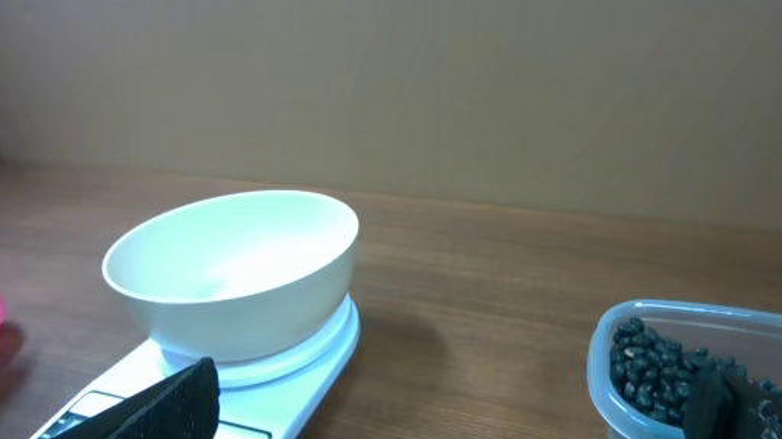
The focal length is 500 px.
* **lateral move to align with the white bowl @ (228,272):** left 7.5 in
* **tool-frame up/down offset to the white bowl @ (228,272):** down 5.6 in
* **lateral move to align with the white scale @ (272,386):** left 4.9 in
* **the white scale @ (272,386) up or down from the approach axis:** down
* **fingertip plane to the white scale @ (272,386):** 6.8 in
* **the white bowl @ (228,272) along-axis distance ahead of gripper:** 10.7 in
